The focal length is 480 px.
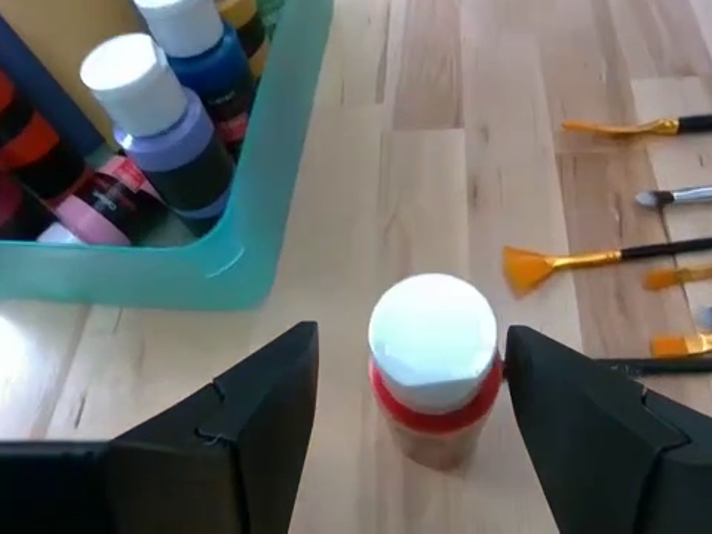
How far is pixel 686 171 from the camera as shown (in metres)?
0.22

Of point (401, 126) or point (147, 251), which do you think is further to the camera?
point (401, 126)

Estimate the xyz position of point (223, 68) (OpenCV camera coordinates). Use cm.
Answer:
(-5.3, -7.9, 19.3)

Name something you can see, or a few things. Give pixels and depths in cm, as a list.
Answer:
- red paint bottle (433,370): 9.4 cm

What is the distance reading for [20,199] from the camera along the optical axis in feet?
0.72

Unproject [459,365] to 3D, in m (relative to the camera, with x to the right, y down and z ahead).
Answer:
(0.020, 0.019, 0.094)

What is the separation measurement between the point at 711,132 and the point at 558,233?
0.320 ft

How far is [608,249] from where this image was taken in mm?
206

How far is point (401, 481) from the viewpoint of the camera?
175mm

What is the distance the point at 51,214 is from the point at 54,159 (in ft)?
0.09

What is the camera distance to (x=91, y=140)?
278 millimetres

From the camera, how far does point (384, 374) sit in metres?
0.10

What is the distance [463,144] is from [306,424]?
190mm

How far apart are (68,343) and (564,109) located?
0.887 feet

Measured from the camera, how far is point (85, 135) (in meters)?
0.27

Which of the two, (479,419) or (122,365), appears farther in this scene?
(122,365)

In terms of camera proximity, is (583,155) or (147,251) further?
(583,155)

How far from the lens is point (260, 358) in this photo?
0.284ft
